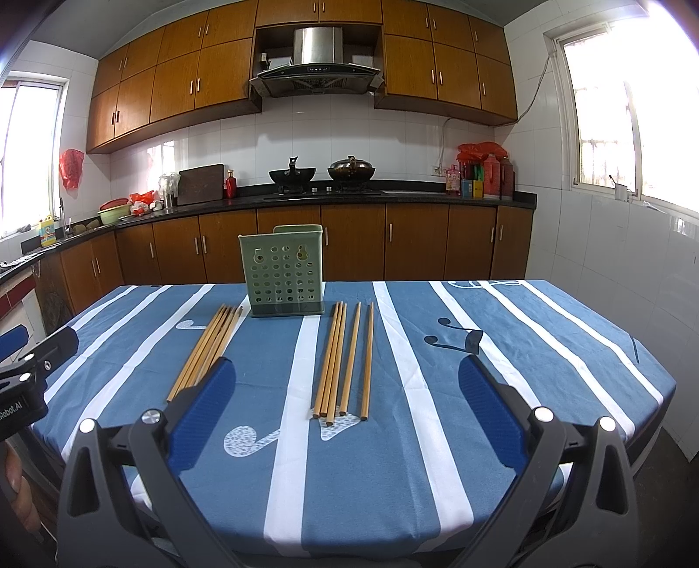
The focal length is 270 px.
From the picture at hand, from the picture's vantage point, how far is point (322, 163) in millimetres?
1920

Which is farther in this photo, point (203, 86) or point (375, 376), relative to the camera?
point (203, 86)

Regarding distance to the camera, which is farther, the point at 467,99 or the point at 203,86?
the point at 467,99

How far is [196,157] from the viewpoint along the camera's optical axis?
177.6 centimetres

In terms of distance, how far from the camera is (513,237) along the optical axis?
5.484 feet

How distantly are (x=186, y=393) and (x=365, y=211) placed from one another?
5.036 ft

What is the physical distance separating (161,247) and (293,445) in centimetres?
176.0

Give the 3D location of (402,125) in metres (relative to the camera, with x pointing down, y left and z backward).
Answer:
(-1.282, -0.433, -1.861)

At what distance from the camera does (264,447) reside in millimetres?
206

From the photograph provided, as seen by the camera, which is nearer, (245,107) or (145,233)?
(145,233)

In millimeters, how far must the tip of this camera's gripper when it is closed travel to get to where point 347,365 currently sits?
209

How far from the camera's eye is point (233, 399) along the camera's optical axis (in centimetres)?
26.0

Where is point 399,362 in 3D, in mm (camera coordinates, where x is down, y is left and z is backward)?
(100, -65, -331)

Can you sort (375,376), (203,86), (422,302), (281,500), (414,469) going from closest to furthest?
(281,500) → (414,469) → (375,376) → (422,302) → (203,86)

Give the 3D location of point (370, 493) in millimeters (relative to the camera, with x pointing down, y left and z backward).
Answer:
(167, -18, -167)

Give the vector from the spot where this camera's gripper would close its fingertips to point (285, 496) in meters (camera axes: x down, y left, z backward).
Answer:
(0.132, 0.051, -0.031)

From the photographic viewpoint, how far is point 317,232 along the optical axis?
15.84 inches

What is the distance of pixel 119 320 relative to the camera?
0.402 meters

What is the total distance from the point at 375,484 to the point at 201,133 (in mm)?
2416

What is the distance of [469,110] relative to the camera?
157.4 cm

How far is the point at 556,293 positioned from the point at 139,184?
287.5cm

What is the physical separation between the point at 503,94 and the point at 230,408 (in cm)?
245.2

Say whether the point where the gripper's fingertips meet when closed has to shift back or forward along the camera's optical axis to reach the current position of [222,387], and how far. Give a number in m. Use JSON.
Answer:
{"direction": "back", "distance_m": 0.034}

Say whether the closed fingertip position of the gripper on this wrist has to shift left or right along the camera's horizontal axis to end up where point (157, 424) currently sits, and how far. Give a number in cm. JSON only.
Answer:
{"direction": "left", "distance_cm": 5.8}

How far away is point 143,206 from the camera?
1.690 m

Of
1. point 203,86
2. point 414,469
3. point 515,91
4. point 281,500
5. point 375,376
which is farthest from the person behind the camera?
point 515,91

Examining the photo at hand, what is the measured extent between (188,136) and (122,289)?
6.040 ft
